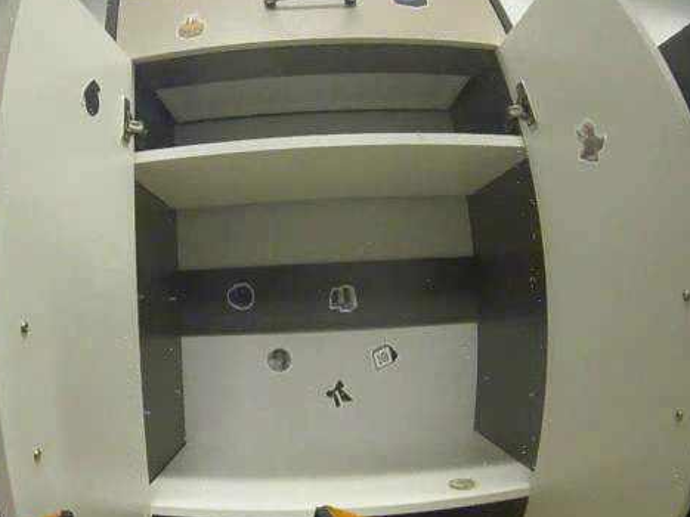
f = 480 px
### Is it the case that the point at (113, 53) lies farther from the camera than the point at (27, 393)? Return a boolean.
true

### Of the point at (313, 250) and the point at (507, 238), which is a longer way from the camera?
point at (313, 250)

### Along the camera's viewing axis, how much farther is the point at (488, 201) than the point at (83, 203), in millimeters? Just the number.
344

